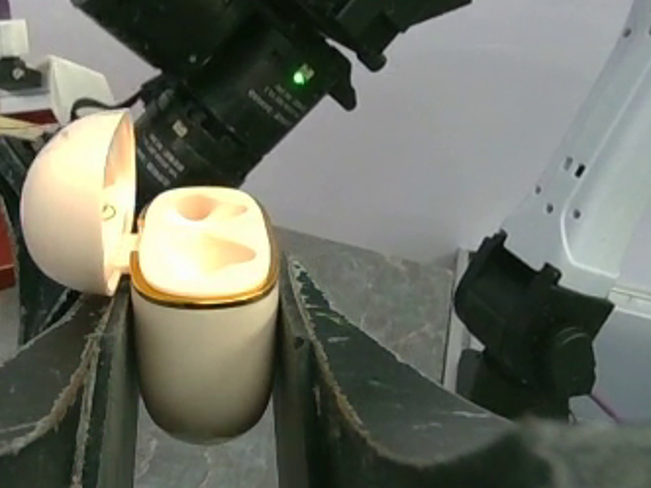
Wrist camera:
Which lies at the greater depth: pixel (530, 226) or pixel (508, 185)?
Pixel (508, 185) is the farther one.

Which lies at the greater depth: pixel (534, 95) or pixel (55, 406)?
Pixel (534, 95) is the farther one.

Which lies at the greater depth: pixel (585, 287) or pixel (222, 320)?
Pixel (585, 287) is the farther one.

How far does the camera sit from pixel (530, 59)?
It's about 76.5cm away.

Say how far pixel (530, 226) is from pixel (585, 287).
About 4.8cm, straight-line.

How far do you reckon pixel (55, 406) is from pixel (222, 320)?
About 3.7cm.

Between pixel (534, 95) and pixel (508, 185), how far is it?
Somewhere around 9.7cm.

